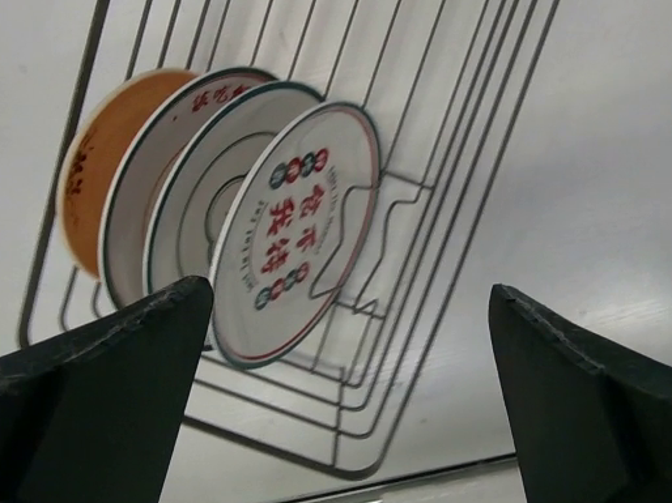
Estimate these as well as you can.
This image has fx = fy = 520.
3D distance between pixel (629, 497) and pixel (354, 9) - 15in.
round orange plate pixel - (86, 191)
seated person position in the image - No seated person in view.
